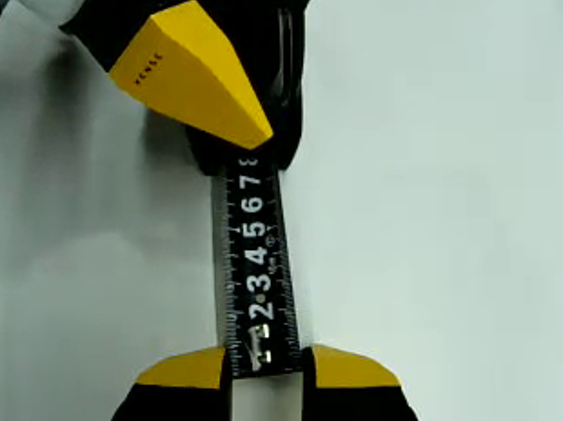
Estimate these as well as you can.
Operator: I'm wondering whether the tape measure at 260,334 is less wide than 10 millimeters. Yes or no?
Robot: No.
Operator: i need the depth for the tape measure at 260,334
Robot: I'd say 111 millimeters.
